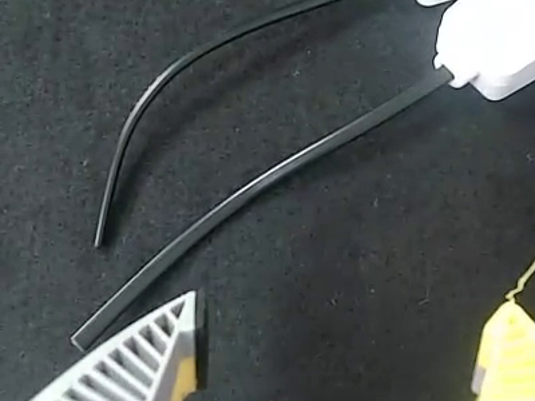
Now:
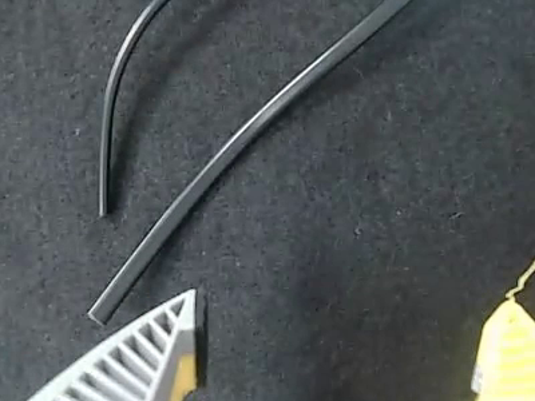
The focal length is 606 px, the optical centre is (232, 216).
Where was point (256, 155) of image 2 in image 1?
[251, 215]
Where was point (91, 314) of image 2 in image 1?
[74, 338]
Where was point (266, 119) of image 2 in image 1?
[266, 184]
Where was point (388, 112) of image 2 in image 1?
[375, 199]
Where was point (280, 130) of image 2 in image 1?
[276, 196]
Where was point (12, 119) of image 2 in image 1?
[22, 139]
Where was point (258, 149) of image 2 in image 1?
[254, 210]
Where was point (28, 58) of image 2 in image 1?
[48, 85]
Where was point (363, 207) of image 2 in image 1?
[341, 280]
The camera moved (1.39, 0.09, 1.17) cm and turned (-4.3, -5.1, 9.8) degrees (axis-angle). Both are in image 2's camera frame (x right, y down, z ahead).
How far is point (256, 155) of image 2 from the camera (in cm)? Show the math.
Match in image 1: (251, 215)
Lens distortion: small
Corrected for the turn = (251, 215) rotated by (4.3, 5.1, -9.8) degrees = (301, 162)
Disparity in x = 301 − 256 = 45 px
Pixels from centre = 301 − 232 = 69 px
Depth = (focal length × move right − pixels from centre × move ahead) ÷ disparity = (606 × 1.39 − 69 × 1.17) ÷ 45 = (842.34 − 80.73) ÷ 45 = 761.61 ÷ 45 = 16.9 cm
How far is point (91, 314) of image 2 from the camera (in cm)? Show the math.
Match in image 1: (74, 338)
Lens distortion: small
Corrected for the turn = (74, 338) rotated by (4.3, 5.1, -9.8) degrees = (150, 309)
Disparity in x = 150 − 91 = 59 px
Pixels from centre = 150 − 232 = -82 px
Depth = (focal length × move right − pixels from centre × move ahead) ÷ disparity = (606 × 1.39 − (-82) × 1.17) ÷ 59 = (842.34 − (-95.94)) ÷ 59 = 938.28 ÷ 59 = 15.9 cm
